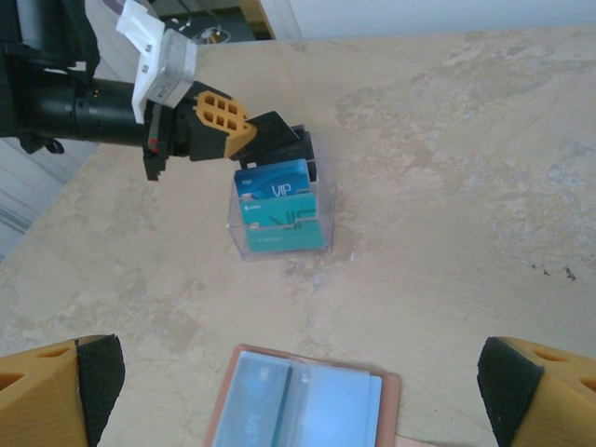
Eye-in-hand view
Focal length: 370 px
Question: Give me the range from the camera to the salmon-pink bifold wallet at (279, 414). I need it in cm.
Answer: About 30.9 centimeters.

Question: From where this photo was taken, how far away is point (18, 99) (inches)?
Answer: About 11.2 inches.

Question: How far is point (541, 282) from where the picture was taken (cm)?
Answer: About 29.9 centimeters.

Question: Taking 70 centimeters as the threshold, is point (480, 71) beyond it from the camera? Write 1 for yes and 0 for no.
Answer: 0

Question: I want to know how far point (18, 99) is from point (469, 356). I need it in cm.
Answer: About 41.0 centimeters.

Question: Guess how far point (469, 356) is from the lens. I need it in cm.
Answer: About 29.0 centimeters.

